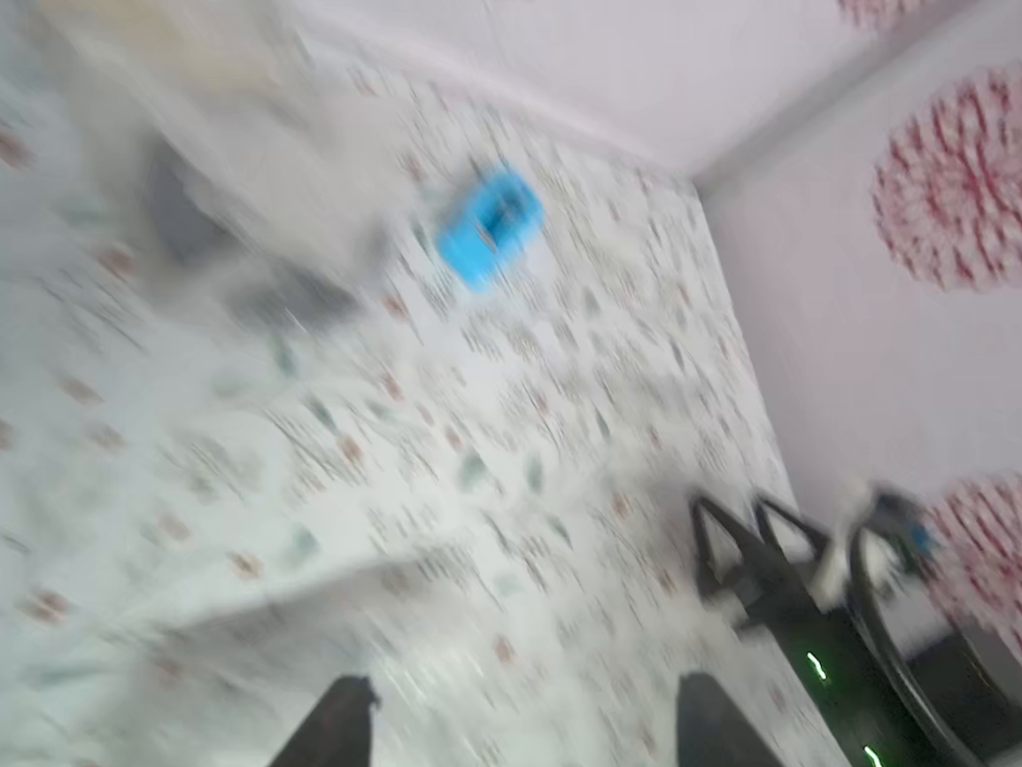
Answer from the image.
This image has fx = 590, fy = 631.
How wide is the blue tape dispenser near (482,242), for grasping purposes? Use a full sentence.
The blue tape dispenser near (482,242) is roughly 6 cm across.
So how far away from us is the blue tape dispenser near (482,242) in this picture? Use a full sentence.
The estimated depth of the blue tape dispenser near (482,242) from the camera is 47 cm.
